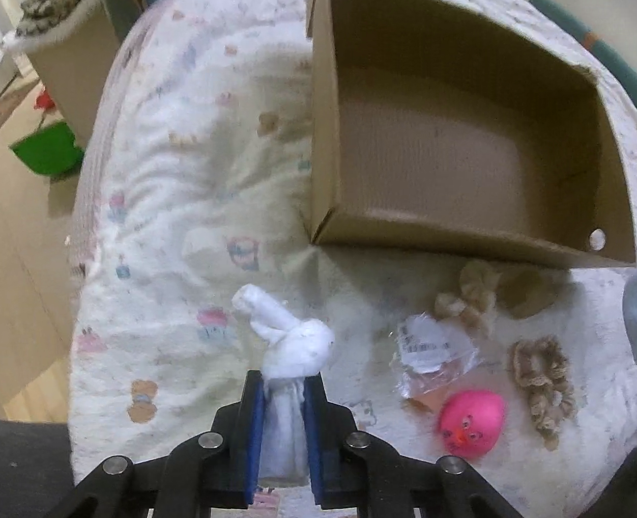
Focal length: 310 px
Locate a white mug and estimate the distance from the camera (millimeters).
not in frame
Can you see an open brown cardboard box? (yes/no)
yes
At which pixel can you see the pastel-print quilted bedspread, and how far away, in millimeters?
[165, 216], 203 millimetres
